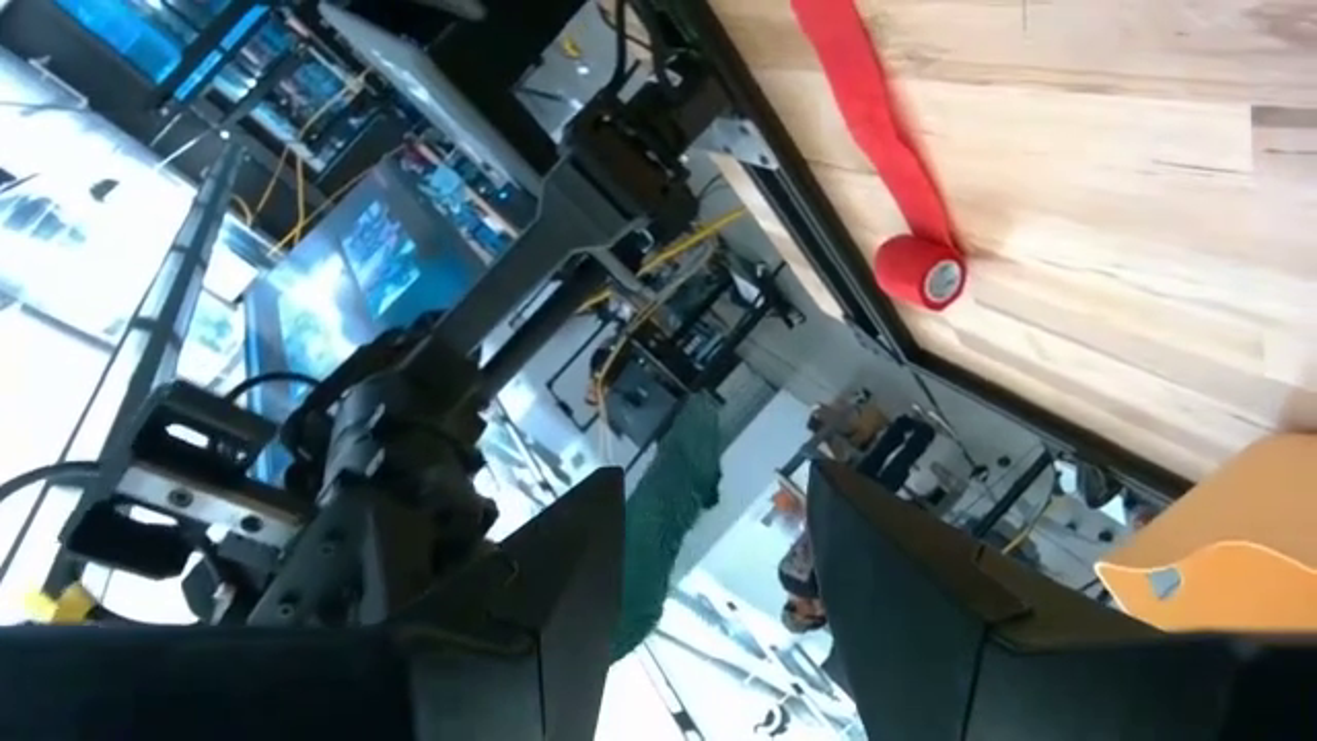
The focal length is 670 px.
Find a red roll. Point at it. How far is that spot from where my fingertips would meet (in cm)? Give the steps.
Where the fingertips would meet: at (725, 494), depth ≈ 11.0 cm
Red roll: at (916, 264), depth ≈ 47.5 cm
Forward = object depth − fingertip depth = 47.5 − 11.0 = 36.5 cm
Right of the fingertips ≈ 17.1 cm
Down from the fingertips ≈ -10.0 cm
Distance = √(forward² + right² + down²) = √(36.5² + 17.1² + (-10.0)²) = 41.5 cm
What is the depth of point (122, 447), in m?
0.188
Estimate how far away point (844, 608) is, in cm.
9.5
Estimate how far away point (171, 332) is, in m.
2.949
